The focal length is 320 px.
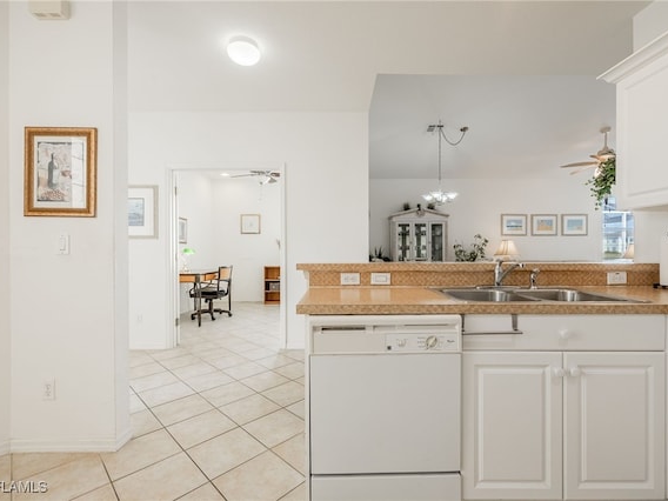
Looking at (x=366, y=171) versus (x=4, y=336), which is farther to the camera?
(x=366, y=171)

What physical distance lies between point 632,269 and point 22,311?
3.50 m

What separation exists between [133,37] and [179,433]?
9.28 ft

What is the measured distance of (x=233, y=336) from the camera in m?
4.04

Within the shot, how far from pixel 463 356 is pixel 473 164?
18.9 feet

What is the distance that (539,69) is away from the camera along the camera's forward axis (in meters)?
2.75

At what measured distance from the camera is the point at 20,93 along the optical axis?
5.82 feet

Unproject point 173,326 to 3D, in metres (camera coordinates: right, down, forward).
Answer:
(-1.79, 0.85, 3.59)

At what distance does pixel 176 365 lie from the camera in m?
3.07

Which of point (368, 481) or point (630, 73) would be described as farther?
point (630, 73)

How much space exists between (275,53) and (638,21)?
257cm

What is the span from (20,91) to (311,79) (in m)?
1.99

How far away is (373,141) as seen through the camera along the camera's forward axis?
5443mm

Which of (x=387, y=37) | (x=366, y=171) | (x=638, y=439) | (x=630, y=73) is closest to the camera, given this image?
(x=638, y=439)

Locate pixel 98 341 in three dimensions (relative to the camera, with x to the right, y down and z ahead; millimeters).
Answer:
(-1295, 501, 1781)

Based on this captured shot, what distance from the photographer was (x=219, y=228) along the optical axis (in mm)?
6811

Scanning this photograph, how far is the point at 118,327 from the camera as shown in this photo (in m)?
1.81

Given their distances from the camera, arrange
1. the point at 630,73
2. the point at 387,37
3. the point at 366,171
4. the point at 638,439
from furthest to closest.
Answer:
the point at 366,171 → the point at 387,37 → the point at 630,73 → the point at 638,439

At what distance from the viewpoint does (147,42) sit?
250cm

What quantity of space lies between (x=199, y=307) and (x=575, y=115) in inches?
252

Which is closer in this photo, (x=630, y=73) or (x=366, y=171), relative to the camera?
(x=630, y=73)

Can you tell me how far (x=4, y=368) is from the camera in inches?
69.4

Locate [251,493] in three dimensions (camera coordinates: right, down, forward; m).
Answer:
(-0.38, 1.12, 1.47)
